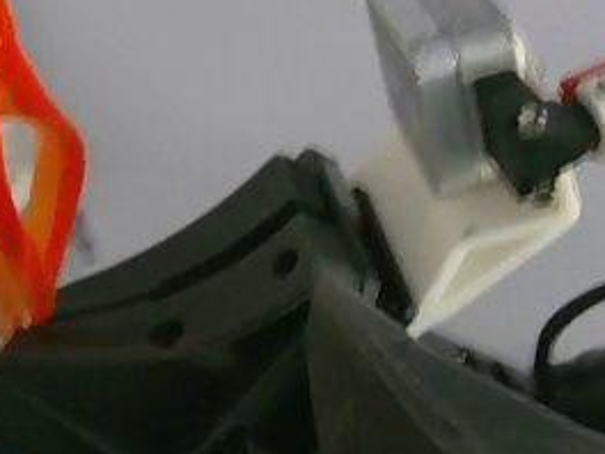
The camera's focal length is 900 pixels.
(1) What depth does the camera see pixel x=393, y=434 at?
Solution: Around 94 millimeters.
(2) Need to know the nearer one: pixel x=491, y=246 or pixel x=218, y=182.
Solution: Pixel x=491, y=246.
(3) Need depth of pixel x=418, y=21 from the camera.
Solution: Around 198 millimeters.
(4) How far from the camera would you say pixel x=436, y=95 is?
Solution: Around 191 millimeters.
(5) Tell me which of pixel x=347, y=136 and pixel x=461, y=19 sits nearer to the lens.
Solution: Pixel x=461, y=19.
